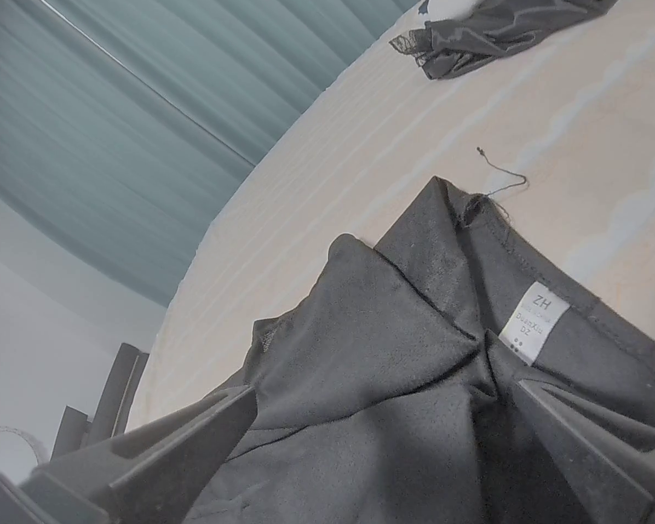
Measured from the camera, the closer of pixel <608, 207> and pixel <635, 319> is pixel <635, 319>.
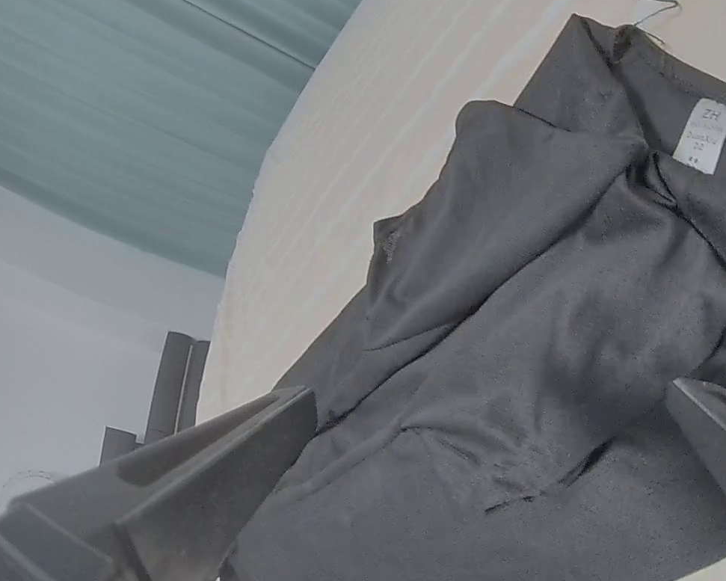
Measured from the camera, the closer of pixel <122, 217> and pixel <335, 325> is pixel <335, 325>.
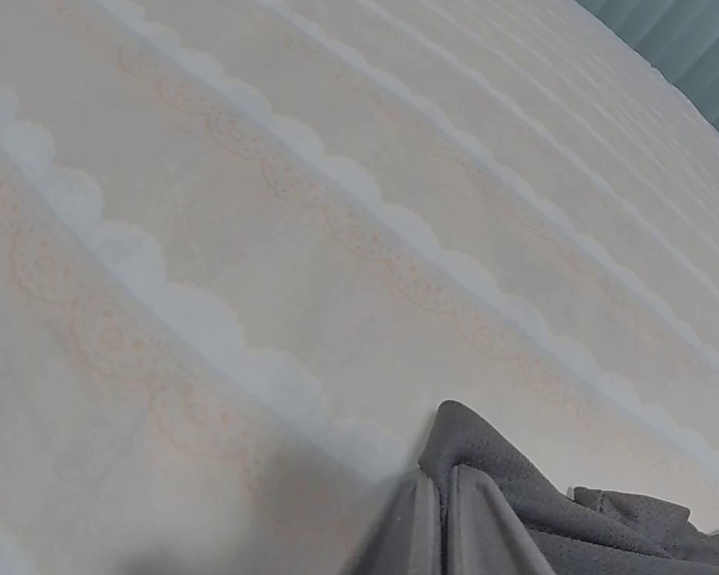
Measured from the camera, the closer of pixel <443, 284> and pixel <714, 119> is pixel <443, 284>.
